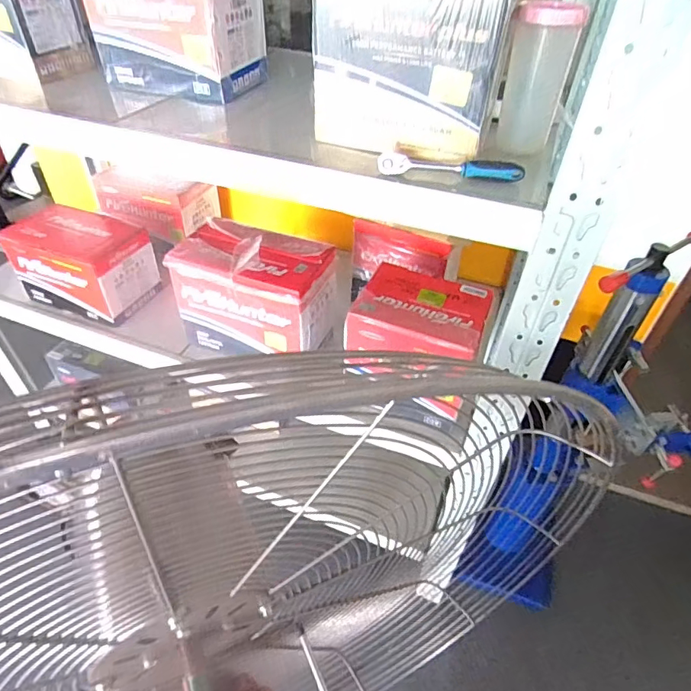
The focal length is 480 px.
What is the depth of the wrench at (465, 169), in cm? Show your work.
Opposite edges: (376, 163), (524, 170)
Real span across the view: about 19.6 cm
Apparent span = sqrt((524 - 376)^2 + (170 - 163)^2) = 148 px
Distance = focal length * real span / apparent span = 480 * 19.6 / 148 = 63.6 cm
